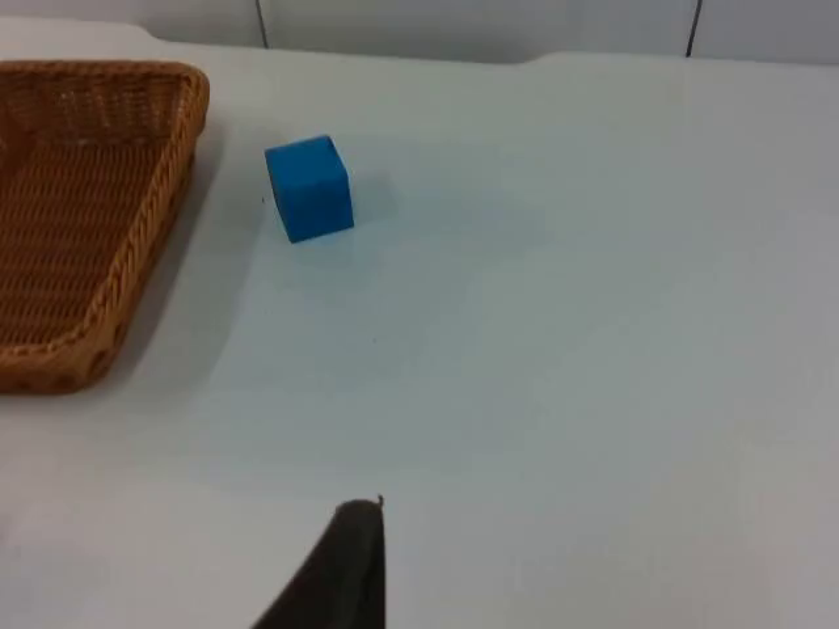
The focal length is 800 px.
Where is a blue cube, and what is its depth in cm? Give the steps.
Location: (310, 182)
Edge pixels: (299, 142), (323, 233)
Size in pixels = √((323 − 299)² + (233 − 142)²) = 94 px
True size ≈ 6.6 cm
Distance = focal length × true size ÷ size in pixels = 800 × 6.6 ÷ 94 = 56.2 cm
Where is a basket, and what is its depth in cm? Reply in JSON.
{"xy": [97, 134], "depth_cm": 64.6}
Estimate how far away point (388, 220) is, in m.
0.590
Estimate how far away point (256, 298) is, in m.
0.545
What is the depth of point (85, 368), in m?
0.476
